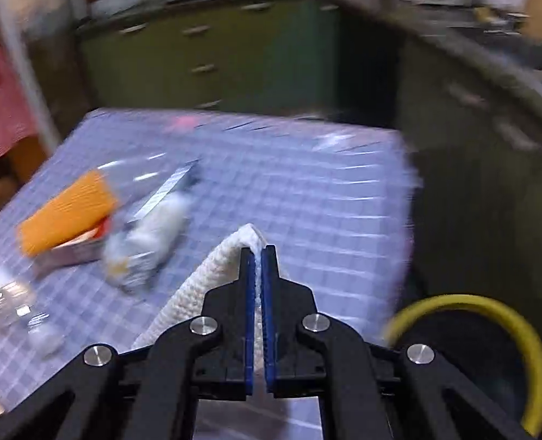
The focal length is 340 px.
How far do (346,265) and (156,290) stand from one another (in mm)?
212

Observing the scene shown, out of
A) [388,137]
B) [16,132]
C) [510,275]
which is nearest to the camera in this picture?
[388,137]

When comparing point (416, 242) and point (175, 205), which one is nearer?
point (175, 205)

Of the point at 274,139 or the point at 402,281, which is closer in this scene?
the point at 402,281

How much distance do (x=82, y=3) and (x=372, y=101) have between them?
1.696 meters

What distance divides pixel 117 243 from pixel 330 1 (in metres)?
1.391

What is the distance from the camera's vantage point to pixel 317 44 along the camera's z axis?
160.7cm

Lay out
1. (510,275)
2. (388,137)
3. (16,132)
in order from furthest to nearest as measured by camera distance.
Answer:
(16,132)
(510,275)
(388,137)

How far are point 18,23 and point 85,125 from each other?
0.819 m

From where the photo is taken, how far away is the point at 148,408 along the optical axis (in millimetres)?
56

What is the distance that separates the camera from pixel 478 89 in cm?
57.8

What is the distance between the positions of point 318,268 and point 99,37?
167.9 cm

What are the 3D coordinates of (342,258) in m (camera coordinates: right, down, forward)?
(0.080, 0.045, 0.370)

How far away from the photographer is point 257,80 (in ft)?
5.637

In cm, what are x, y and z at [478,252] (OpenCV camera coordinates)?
(51.1, 9.6, 71.2)

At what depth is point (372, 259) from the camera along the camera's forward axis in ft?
1.194

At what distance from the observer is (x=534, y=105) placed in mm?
436

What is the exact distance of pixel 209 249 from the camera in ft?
1.302

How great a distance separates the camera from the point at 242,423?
254 millimetres

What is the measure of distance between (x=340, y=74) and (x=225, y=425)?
4.842ft

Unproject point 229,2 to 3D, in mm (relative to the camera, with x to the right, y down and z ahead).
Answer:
(-194, -1060, 1386)

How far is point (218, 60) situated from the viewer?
1.594 m

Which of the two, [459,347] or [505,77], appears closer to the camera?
[459,347]
